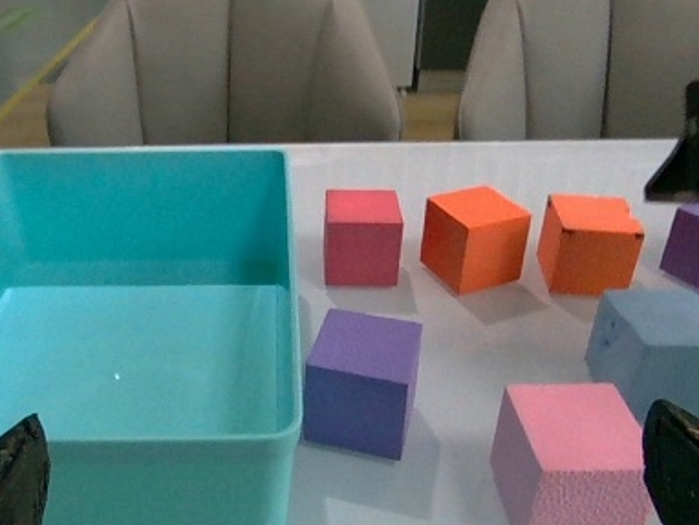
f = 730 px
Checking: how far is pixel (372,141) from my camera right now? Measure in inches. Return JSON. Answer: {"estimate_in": 37.1}
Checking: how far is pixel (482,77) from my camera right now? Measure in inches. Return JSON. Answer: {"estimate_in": 38.5}
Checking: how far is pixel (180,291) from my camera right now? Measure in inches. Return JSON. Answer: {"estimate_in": 22.3}
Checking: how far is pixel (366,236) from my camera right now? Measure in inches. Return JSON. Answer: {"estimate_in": 22.1}
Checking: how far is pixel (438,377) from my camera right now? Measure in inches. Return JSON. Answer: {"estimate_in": 19.7}
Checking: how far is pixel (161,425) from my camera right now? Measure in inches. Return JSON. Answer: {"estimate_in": 17.2}
